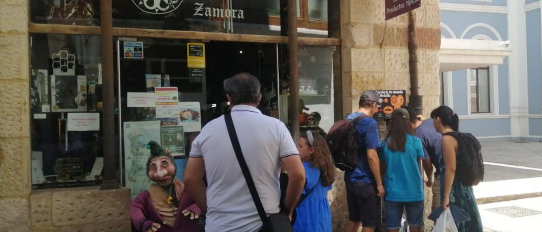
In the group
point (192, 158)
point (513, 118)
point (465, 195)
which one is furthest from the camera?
point (513, 118)

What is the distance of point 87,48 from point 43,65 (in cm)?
47

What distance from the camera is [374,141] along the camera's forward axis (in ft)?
14.2

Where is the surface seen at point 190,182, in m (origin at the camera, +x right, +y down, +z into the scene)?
(-0.49, 0.40, 2.65)

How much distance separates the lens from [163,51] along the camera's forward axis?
5121 millimetres

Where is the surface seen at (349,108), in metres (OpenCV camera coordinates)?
(1.02, -0.10, 5.71)

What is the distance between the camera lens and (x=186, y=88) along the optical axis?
5.21 meters

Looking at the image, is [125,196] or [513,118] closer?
[125,196]

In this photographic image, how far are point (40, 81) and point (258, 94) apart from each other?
309 cm

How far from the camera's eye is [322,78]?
5.91 m

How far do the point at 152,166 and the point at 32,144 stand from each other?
1.61 m

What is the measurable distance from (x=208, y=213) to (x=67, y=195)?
2.58 m

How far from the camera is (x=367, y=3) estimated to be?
19.0 ft

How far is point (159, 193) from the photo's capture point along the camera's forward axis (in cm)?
380

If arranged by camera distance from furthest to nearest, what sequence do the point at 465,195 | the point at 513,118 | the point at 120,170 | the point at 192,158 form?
the point at 513,118 → the point at 120,170 → the point at 465,195 → the point at 192,158

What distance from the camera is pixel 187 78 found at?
5219mm

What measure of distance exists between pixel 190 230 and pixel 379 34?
145 inches

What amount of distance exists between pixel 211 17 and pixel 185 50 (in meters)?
0.53

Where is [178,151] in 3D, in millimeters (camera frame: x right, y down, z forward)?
(-1089, 421, 5191)

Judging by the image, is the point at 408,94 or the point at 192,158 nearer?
the point at 192,158

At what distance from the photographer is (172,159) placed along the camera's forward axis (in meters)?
3.96

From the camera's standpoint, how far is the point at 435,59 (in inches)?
243

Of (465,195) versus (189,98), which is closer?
(465,195)
